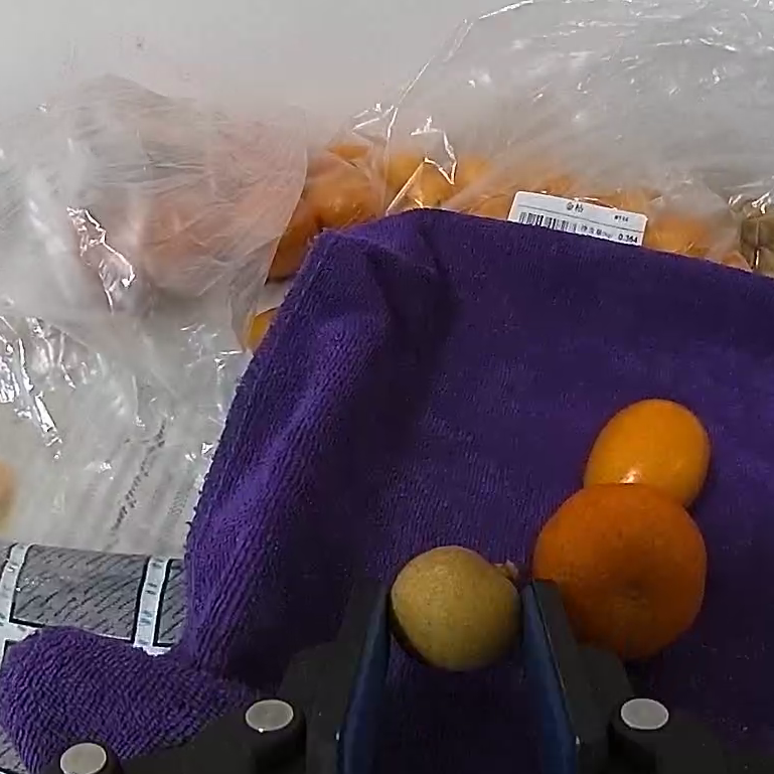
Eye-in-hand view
1. Which direction in the image, down or up, should the purple towel at [443, 365] be moved toward the yellow-green fruit at [454, 606]?
down
2. Is the yellow-green fruit at [454, 606] a place that the purple towel at [443, 365] reaches by moving closer to the camera or farther from the camera?
closer
3. In the picture, would the small orange fruit at [655, 443] be moved right or left to get to the purple towel at [443, 365]?
left
4. Getting the round orange at [622, 552] to the purple towel at [443, 365] means moving it which way on screen, right or left?
left
